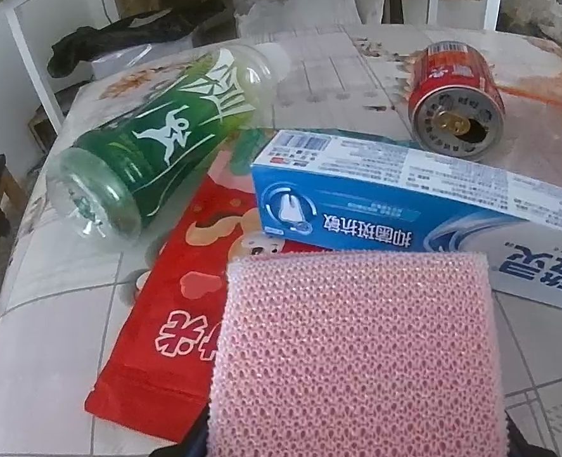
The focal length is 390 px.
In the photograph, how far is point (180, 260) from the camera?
207 millimetres

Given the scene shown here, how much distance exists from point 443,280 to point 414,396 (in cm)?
3.5

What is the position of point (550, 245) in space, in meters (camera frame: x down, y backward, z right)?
(0.002, -0.137, 0.112)

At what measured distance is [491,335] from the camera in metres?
0.089

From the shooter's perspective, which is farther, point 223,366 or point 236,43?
point 236,43

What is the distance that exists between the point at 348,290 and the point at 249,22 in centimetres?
113.0

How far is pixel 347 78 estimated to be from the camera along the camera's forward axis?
0.364 m

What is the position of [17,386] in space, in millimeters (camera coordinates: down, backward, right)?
(75, -170, -154)

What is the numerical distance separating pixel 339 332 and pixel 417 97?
17.6 centimetres

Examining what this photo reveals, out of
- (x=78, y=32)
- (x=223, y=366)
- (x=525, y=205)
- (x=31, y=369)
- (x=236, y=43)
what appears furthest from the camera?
(x=78, y=32)

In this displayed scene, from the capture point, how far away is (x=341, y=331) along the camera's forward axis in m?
0.098

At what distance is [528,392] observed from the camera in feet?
0.420

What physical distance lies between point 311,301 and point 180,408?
0.083m

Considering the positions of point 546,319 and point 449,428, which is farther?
point 546,319

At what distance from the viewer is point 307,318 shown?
0.335 feet

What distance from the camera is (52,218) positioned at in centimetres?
27.3

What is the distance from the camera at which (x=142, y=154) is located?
0.200 m
